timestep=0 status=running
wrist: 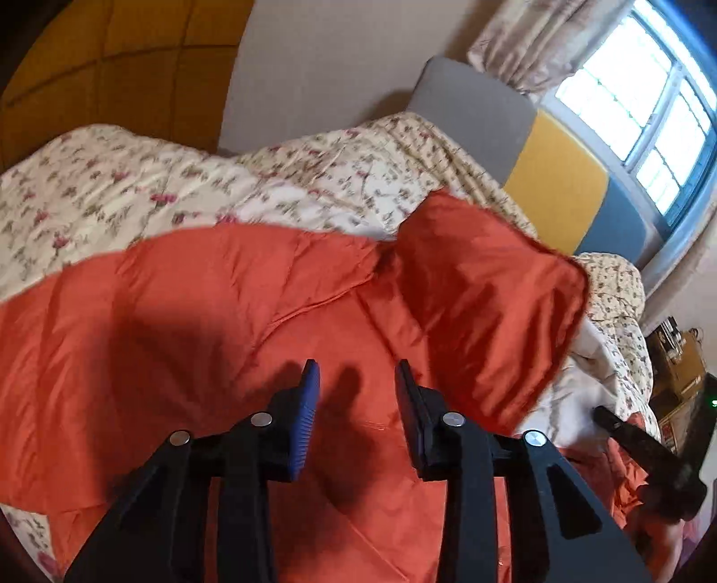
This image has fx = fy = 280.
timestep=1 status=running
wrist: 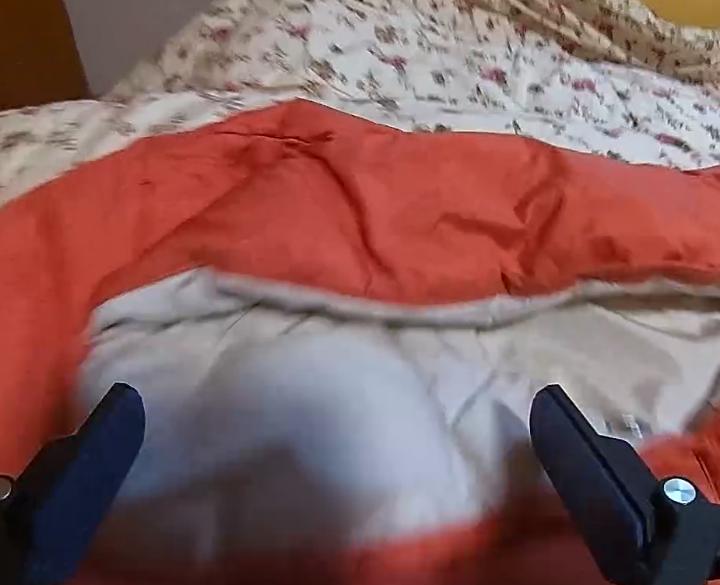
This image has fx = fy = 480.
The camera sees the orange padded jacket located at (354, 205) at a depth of 140 mm.
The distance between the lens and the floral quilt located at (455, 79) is 415 mm.
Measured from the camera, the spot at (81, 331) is 130 mm away.
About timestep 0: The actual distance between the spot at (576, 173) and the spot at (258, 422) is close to 1055 mm.
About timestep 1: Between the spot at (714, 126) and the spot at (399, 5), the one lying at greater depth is the spot at (399, 5).
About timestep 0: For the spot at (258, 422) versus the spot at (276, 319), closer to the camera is the spot at (258, 422).
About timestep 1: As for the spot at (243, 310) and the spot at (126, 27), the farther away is the spot at (126, 27).
